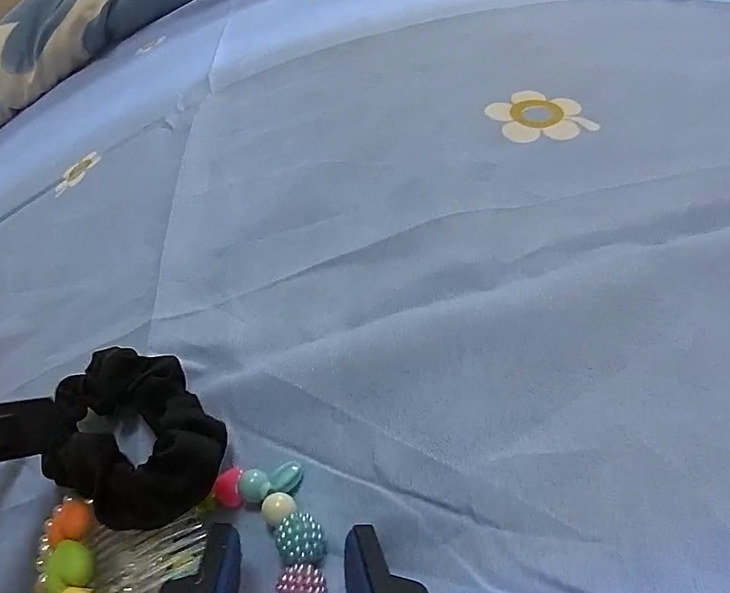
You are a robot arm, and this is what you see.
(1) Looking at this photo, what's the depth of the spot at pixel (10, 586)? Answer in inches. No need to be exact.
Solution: 5 inches
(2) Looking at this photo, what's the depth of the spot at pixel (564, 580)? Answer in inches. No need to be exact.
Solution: 4 inches
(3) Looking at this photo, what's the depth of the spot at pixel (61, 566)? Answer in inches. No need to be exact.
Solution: 4 inches
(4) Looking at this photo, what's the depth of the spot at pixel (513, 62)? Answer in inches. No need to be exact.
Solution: 10 inches
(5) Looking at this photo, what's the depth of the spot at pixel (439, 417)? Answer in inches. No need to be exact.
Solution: 5 inches
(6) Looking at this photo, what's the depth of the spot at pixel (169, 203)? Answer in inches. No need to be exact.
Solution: 10 inches
